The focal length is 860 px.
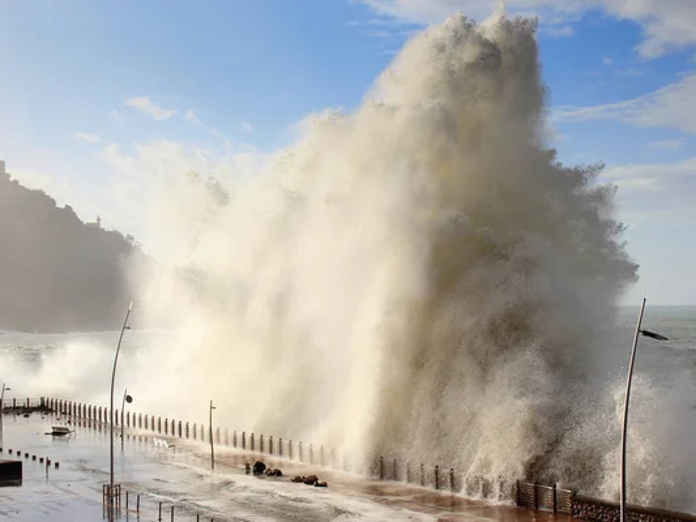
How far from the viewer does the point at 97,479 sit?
114 ft

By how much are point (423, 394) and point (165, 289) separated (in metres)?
30.2

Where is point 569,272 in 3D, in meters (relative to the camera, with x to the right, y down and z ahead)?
(11.15, 0.56, 42.92)

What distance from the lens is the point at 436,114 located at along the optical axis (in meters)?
41.2

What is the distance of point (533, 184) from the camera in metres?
43.1

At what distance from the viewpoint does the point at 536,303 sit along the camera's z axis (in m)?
37.6

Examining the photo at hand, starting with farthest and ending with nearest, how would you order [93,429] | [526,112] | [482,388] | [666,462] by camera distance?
[93,429] > [526,112] > [482,388] > [666,462]

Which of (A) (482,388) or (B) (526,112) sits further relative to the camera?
(B) (526,112)

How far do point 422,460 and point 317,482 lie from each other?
4.80m

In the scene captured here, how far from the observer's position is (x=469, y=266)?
39587 millimetres

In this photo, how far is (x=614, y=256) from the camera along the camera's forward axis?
4587 cm

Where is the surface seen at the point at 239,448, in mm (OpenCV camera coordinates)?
(-5445, 9415, 43039)

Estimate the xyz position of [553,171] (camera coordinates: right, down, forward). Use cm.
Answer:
(1066, -465, 4443)

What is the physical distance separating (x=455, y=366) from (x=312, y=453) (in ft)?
24.5

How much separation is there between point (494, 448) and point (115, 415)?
34.4 metres

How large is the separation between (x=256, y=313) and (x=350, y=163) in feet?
39.2

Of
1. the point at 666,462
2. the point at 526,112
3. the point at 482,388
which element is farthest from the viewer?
the point at 526,112

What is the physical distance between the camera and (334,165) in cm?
4663

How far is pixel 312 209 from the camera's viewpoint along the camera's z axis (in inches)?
1879

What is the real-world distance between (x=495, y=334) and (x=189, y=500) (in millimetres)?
15013

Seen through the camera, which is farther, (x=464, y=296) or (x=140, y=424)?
(x=140, y=424)

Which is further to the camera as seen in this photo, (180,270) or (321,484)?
(180,270)

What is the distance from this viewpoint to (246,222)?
5442 centimetres
